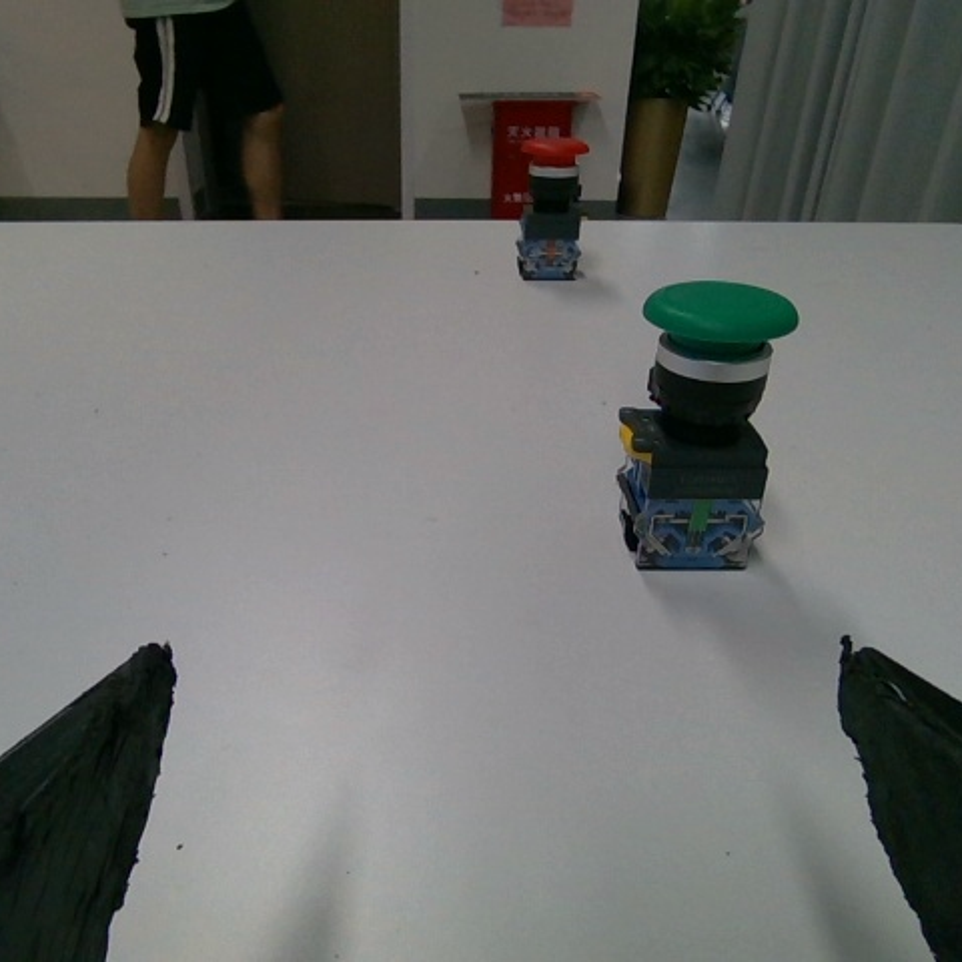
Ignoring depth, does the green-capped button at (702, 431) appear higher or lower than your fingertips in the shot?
higher
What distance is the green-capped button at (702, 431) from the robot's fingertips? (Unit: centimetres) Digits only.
14.2
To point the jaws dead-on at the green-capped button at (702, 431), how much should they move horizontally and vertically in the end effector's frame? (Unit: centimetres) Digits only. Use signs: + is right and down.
6.7, 2.6
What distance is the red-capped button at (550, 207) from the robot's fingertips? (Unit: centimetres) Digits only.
41.4
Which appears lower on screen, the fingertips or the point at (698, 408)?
the fingertips
